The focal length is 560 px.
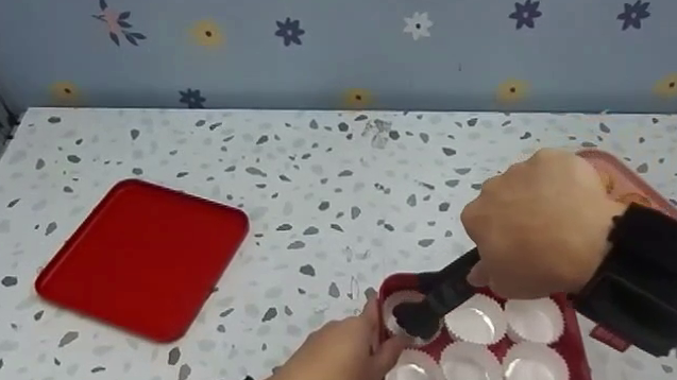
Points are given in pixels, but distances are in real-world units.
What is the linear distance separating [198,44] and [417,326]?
1.626ft

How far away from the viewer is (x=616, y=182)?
0.69 m

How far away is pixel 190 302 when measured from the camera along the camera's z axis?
0.59 metres

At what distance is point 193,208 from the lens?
0.69 m

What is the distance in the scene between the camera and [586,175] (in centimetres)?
33.4

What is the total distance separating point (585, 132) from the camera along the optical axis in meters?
0.77

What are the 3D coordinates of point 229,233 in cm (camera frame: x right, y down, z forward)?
(-12.8, 5.2, 65.9)

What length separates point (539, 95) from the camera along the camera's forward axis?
806 millimetres

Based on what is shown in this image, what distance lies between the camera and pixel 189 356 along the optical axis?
55.0 cm

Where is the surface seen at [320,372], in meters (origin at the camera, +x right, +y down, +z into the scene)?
(-0.014, 0.139, 0.413)

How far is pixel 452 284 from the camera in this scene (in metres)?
0.46

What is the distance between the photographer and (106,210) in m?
0.68

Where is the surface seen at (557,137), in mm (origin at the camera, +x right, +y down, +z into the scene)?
(292, -69, 763)
